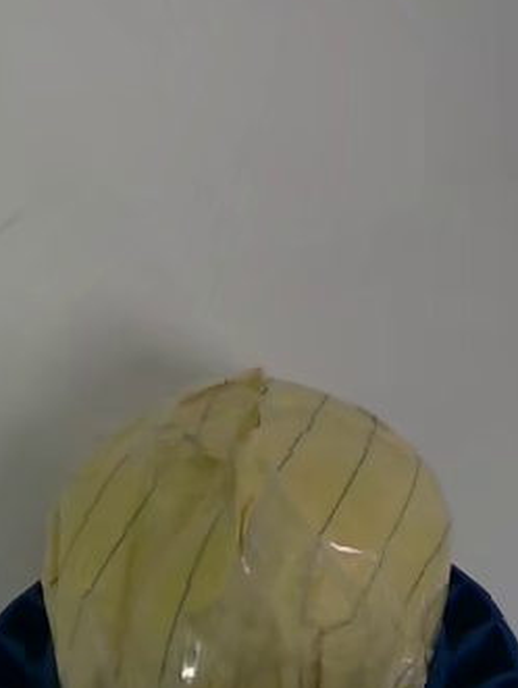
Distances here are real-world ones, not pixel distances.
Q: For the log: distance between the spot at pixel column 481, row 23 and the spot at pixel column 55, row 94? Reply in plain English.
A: That's roughly 10.4 centimeters.
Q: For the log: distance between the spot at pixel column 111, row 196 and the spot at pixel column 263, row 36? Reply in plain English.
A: That's roughly 5.2 centimeters.
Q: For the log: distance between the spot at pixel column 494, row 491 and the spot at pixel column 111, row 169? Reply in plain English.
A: That's roughly 10.2 centimeters.
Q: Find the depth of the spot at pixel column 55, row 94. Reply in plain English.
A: It's about 16.1 centimeters away.
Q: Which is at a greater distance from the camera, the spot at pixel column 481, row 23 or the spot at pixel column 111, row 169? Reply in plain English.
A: The spot at pixel column 481, row 23 is farther.
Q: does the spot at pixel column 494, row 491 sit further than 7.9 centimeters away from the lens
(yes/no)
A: yes
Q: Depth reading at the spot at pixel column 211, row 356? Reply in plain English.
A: Maybe 15.8 centimeters.
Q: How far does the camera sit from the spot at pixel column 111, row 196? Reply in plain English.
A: Roughly 16.0 centimeters.
